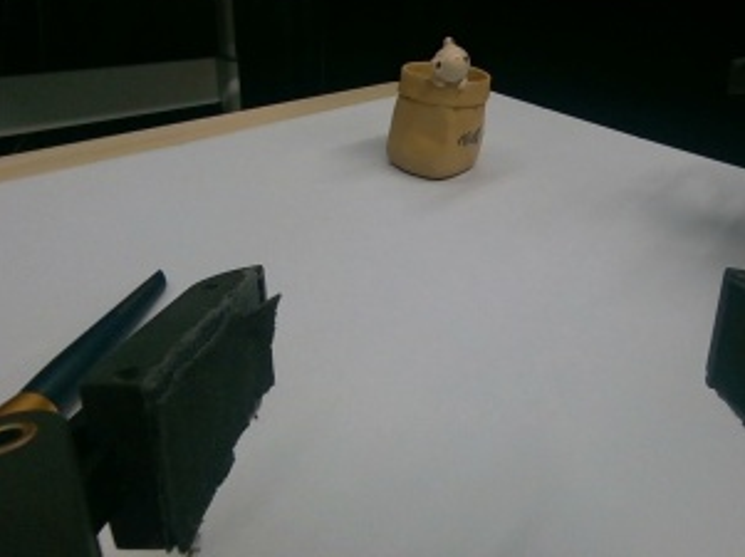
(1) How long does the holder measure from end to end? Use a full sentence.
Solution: The real-world length of the holder comes to approximately 10.1 cm.
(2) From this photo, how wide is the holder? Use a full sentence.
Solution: A gripper closing on the holder needs an opening of about 7.1 cm.
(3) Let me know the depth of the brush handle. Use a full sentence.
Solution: The picture puts the brush handle at a depth of 22.7 cm.
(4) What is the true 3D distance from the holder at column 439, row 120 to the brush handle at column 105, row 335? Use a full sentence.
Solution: The distance separating the holder and the brush handle is roughly 27.0 cm.
